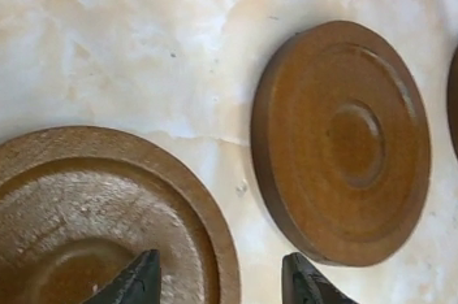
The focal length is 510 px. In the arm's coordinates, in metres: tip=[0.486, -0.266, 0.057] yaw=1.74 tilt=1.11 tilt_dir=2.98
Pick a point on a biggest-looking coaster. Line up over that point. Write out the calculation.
Biggest-looking coaster: pixel (37, 225)
Where the gripper would land: (179, 266)
Offset right in the picture ≈ -0.049 m
Offset up in the picture ≈ 0.011 m
Picture right, in the arm's axes = (cos(yaw), sin(yaw)) = (cos(1.74), sin(1.74)) = (-0.168, 0.986)
Picture up, in the arm's axes = (-sin(yaw), cos(yaw)) = (-0.986, -0.168)
Move = offset right × picture right + offset up × picture up = -0.049 × (-0.168, 0.986) + 0.011 × (-0.986, -0.168) = (-0.003, -0.050) m
New position = tip + move = (0.486, -0.266) + (-0.003, -0.050) = (0.483, -0.316) m
Length of the move = √((-0.003)² + (-0.050)²) = 0.050 m
Lined up before moving (within 0.02 m)? 0.050 ≥ 0.02, so no
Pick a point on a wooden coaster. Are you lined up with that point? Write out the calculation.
Wooden coaster: pixel (340, 131)
Where the gripper would land: (179, 266)
Offset right in the picture ≈ 0.080 m
Offset up in the picture ≈ 0.060 m
Picture right, in the arm's axes = (cos(yaw), sin(yaw)) = (cos(1.74), sin(1.74)) = (-0.168, 0.986)
Picture up, in the arm's axes = (-sin(yaw), cos(yaw)) = (-0.986, -0.168)
Move = offset right × picture right + offset up × picture up = 0.080 × (-0.168, 0.986) + 0.060 × (-0.986, -0.168) = (-0.073, 0.069) m
New position = tip + move = (0.486, -0.266) + (-0.073, 0.069) = (0.413, -0.197) m
Length of the move = √((-0.073)² + 0.069²) = 0.100 m
Lined up (within 0.02 m)? 0.100 ≥ 0.02, so no
